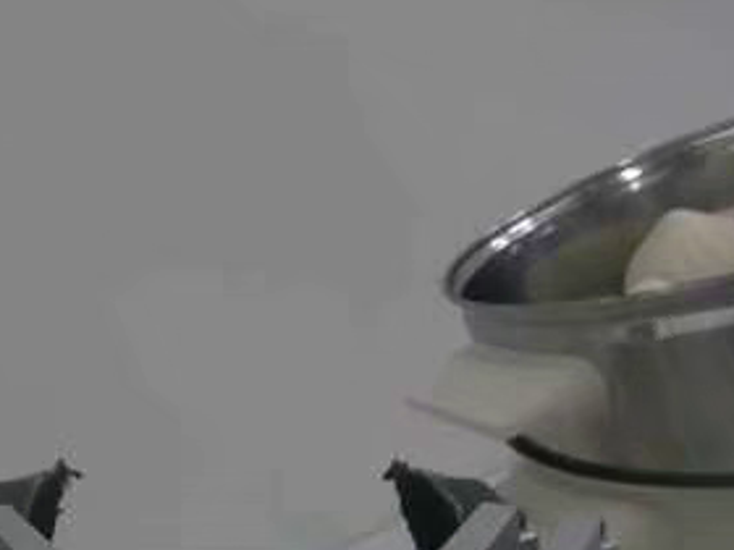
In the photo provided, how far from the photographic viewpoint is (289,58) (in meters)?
0.633

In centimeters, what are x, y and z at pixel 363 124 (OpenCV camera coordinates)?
(-0.6, -11.2, 65.8)

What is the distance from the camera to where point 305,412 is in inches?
26.41

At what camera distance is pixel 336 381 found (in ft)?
2.219

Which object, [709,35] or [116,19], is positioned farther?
[709,35]

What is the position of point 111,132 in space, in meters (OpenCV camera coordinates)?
(-0.182, -0.102, 0.594)

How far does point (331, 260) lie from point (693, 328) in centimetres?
38.4

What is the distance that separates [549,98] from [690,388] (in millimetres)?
431

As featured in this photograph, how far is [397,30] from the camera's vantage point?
0.658 metres

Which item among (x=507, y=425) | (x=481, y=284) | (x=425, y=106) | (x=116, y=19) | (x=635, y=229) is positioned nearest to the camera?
(x=507, y=425)

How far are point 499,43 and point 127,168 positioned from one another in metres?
0.297

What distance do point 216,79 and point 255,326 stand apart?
0.603 ft

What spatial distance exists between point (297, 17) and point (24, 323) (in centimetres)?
29.8

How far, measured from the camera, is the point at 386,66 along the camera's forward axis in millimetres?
659

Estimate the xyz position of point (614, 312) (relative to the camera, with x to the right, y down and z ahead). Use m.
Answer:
(0.081, 0.013, 0.315)

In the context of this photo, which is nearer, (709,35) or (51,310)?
(51,310)

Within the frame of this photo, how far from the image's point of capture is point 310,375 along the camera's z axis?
66.9 cm

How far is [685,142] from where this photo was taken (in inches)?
20.75

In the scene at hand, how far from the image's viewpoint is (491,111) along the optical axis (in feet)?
2.262

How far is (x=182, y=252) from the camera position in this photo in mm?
622

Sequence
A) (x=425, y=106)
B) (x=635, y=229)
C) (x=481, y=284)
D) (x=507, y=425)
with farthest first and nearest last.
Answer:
1. (x=425, y=106)
2. (x=635, y=229)
3. (x=481, y=284)
4. (x=507, y=425)

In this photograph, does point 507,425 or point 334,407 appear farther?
point 334,407

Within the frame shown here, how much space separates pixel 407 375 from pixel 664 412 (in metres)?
0.389
